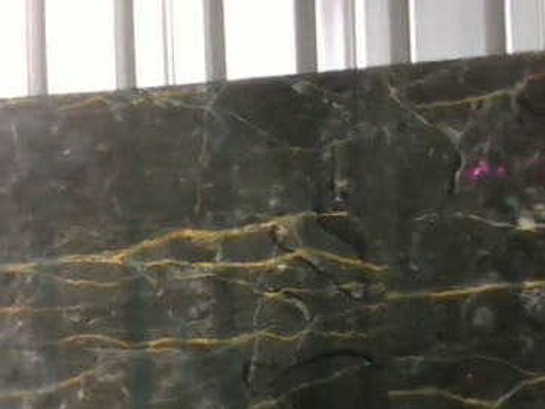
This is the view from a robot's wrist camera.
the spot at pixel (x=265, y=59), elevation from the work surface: 0.0 cm
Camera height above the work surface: 29.6 cm
